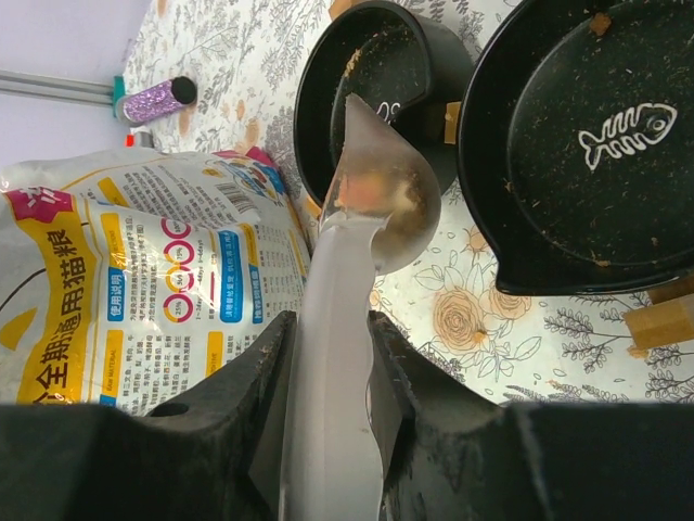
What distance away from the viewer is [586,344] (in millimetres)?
237

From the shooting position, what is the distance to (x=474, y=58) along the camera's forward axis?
280 millimetres

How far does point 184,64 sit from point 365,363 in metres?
0.62

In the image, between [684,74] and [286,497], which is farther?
[684,74]

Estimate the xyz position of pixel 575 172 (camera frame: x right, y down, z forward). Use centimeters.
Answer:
(10.2, -3.9, 21.2)

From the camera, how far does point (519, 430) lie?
1.36 inches

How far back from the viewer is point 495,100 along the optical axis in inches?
8.89

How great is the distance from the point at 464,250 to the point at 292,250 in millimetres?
141

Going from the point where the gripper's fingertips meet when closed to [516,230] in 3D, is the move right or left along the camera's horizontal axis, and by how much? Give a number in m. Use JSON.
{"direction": "right", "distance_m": 0.084}

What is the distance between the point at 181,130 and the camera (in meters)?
0.66

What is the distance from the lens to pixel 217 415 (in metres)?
0.07

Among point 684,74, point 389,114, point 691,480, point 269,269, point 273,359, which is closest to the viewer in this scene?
point 691,480

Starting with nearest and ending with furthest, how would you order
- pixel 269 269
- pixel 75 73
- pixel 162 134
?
pixel 269 269 → pixel 162 134 → pixel 75 73

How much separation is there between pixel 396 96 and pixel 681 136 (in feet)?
0.53

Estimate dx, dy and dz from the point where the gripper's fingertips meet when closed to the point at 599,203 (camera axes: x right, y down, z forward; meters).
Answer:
(0.114, -0.045, 0.056)

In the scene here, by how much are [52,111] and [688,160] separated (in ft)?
3.29

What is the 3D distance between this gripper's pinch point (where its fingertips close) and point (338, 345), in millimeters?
21

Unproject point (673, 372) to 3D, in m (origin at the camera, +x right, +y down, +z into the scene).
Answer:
(0.144, 0.050, 0.208)

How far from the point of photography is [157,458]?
42mm

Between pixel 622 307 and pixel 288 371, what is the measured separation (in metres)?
0.18

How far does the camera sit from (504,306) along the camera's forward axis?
271 mm

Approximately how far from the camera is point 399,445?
75 millimetres

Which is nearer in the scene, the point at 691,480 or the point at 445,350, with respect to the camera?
the point at 691,480

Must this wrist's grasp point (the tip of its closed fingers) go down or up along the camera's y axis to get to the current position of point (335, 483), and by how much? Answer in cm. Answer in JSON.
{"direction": "down", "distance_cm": 3.2}

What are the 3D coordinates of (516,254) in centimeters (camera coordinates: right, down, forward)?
(7.4, -0.2, 20.6)

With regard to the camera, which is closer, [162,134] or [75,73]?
[162,134]

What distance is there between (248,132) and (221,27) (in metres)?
0.14
